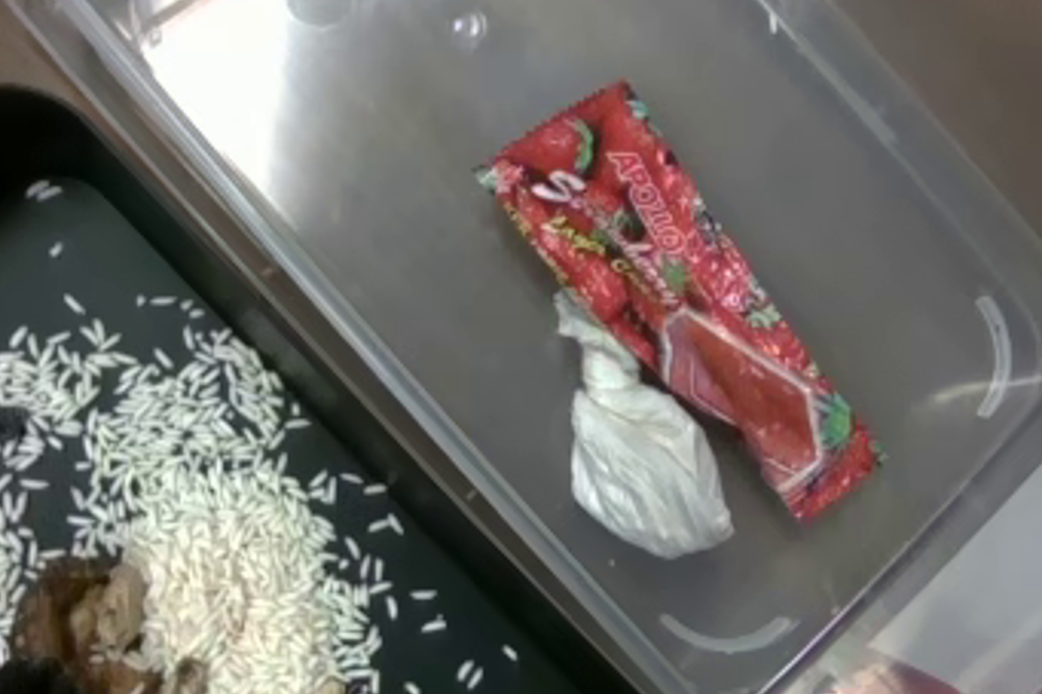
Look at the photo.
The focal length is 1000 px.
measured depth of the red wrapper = 28 cm
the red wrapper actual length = 13 cm
